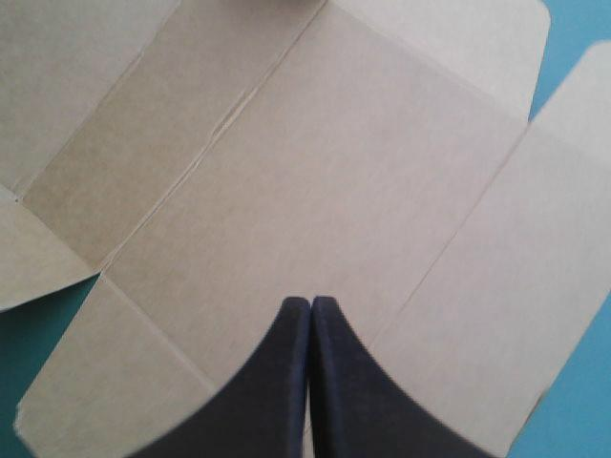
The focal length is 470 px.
[INFO] real distance the surface at <420, 419> to the surface at <267, 399> (inches): 0.9
[INFO] depth reading for the surface at <181, 331> (inches): 12.1
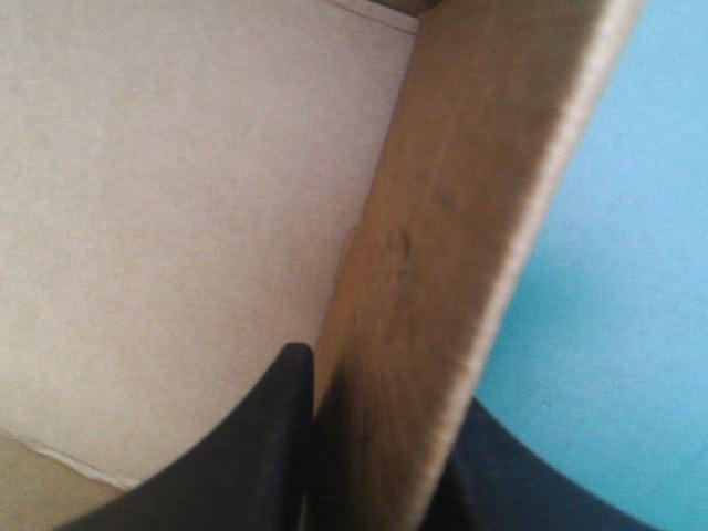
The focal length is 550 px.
[INFO] real distance the surface at <123, 84> to the surface at <202, 360> (inches): 3.5
[INFO] depth reading for the surface at <35, 197> (inches): 7.0
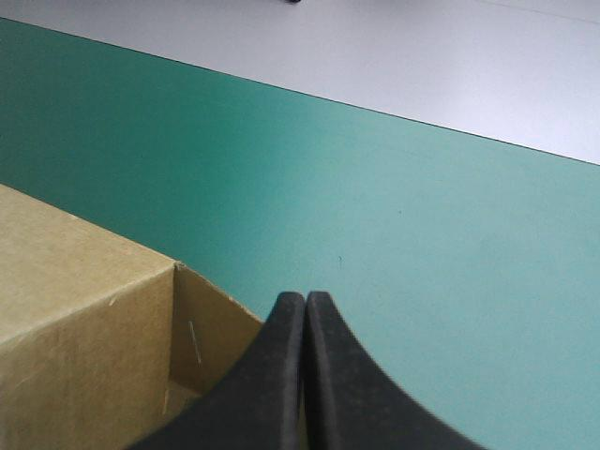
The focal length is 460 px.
[INFO] real distance the surface at <229, 80> to the surface at <297, 100> (inches): 3.9
[INFO] depth reading for the surface at <229, 80> (inches): 24.3
